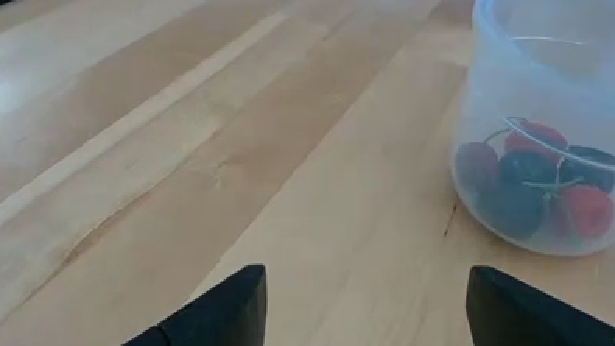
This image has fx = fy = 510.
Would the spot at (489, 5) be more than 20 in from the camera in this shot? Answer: no
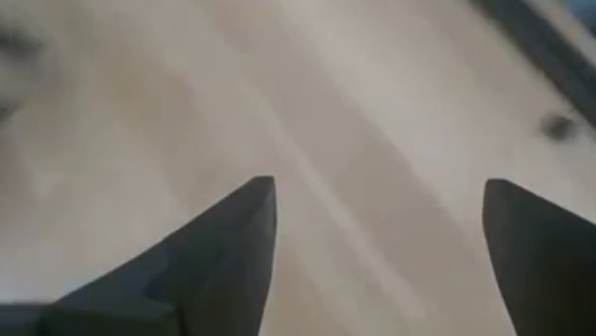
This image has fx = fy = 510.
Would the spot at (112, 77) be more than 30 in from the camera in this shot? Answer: no
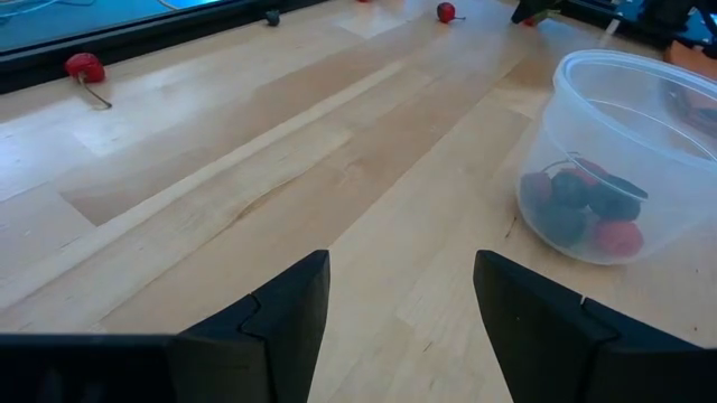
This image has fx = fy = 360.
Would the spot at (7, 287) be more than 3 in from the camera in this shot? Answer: yes
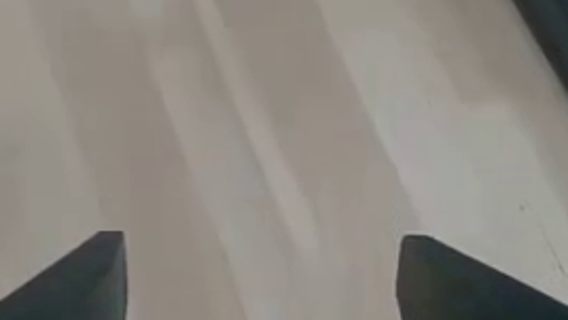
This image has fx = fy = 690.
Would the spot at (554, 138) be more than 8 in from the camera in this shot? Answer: yes
